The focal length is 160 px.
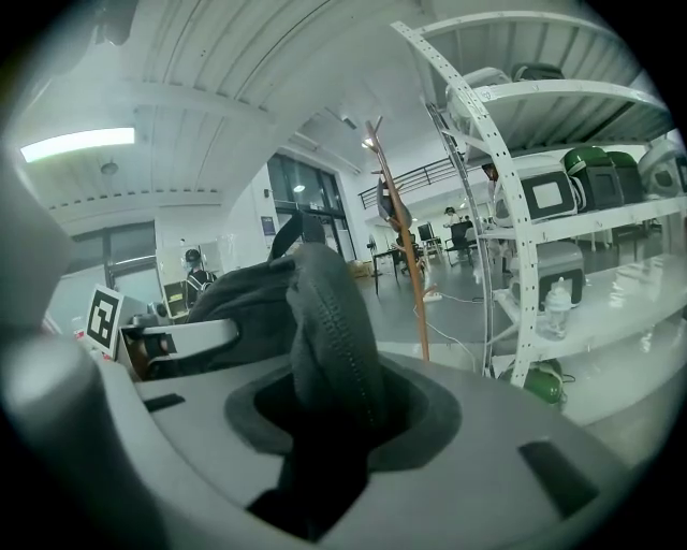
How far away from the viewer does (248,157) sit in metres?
1.697

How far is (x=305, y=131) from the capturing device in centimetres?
386.0

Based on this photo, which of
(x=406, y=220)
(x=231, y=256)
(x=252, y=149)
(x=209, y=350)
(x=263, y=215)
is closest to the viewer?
(x=209, y=350)

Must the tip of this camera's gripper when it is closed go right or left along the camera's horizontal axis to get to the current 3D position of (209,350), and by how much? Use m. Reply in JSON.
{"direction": "left", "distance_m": 0.116}

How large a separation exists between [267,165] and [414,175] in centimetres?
502.6

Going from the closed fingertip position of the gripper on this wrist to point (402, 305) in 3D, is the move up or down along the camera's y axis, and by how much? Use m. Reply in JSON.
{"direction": "down", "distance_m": 0.389}

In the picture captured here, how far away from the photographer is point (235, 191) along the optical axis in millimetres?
2274

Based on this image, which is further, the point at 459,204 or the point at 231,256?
the point at 459,204

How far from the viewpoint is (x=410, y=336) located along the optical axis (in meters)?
1.243

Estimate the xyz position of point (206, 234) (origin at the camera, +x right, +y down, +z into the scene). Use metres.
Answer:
(-2.316, -0.639, 2.233)

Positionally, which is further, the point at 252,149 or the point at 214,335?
the point at 252,149

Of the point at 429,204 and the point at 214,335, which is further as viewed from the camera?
the point at 429,204

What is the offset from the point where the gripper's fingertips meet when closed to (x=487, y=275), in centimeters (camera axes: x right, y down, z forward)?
(84.3, -3.4, 63.8)

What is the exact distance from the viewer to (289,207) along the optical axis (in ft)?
13.493

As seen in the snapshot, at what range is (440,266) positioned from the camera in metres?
3.697

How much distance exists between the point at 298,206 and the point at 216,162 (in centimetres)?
282.4

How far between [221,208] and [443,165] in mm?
6733

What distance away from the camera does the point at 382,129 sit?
445.2 cm

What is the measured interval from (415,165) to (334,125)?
3237 mm

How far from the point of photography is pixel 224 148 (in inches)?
59.20

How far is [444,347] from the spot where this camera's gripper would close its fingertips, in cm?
125.2

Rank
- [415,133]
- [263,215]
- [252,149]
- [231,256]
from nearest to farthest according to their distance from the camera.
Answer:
[252,149] → [231,256] → [263,215] → [415,133]

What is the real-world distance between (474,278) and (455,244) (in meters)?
1.517

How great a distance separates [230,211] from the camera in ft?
8.576

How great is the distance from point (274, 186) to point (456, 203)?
5.880m

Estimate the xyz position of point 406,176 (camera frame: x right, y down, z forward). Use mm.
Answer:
(2421, -3641, 5395)

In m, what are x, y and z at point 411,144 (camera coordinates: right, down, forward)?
(2.577, -4.779, 4.833)
